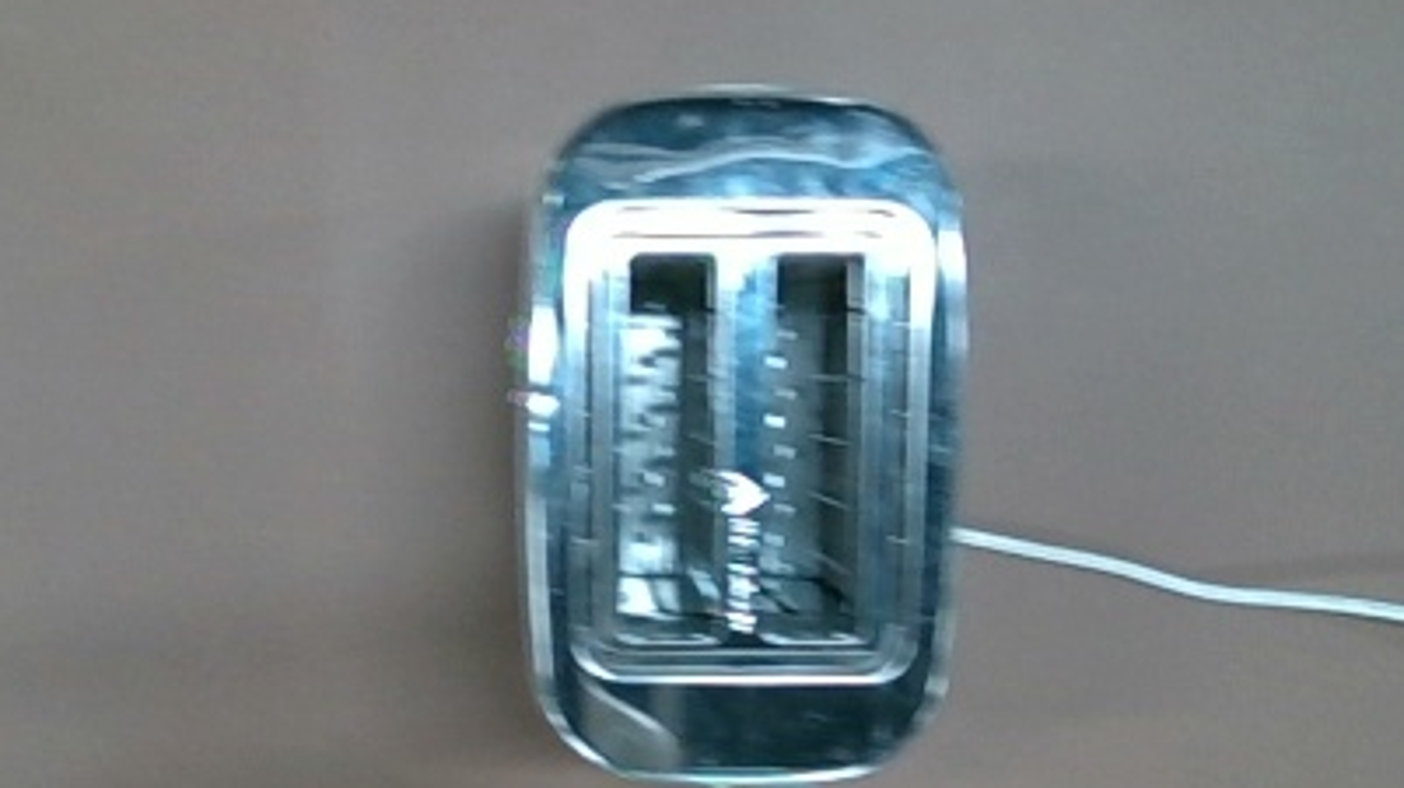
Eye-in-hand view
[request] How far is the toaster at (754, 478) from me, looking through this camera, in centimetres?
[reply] Maybe 48 centimetres.
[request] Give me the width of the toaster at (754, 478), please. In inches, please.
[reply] Looks like 6 inches.
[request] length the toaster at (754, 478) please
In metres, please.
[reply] Somewhere around 0.25 metres.
